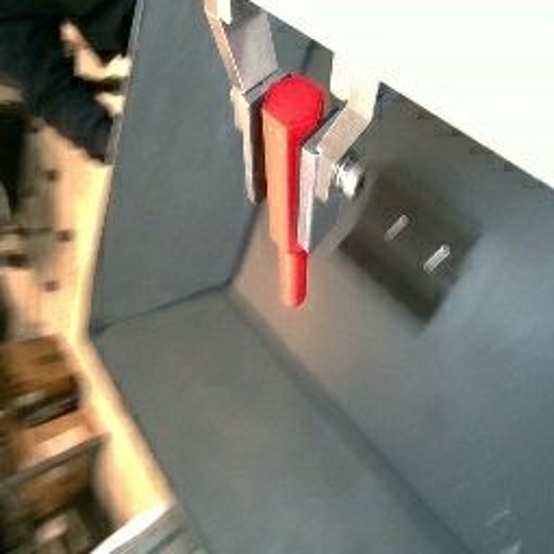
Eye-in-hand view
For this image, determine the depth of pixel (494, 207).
Looks like 341 mm.

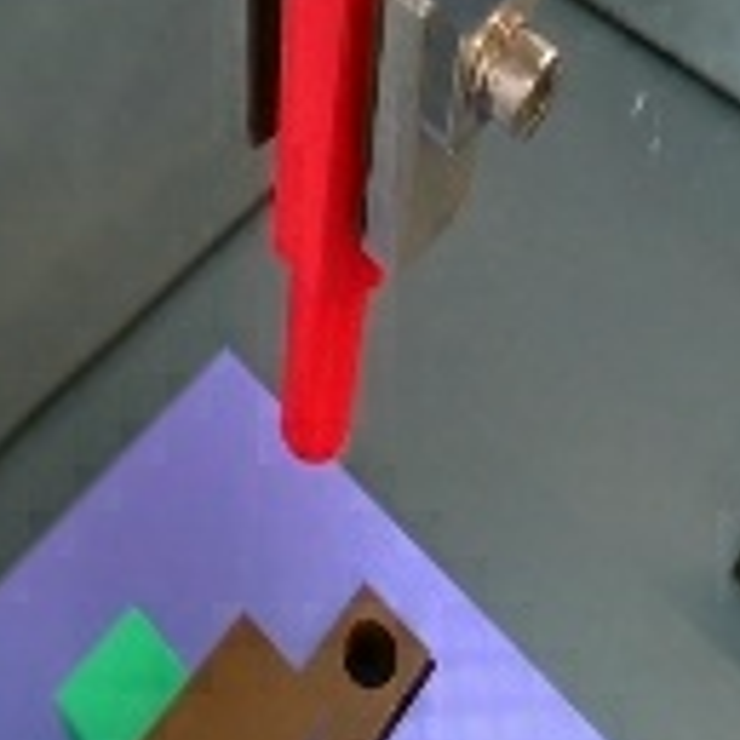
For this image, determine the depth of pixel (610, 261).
Looks like 504 mm.

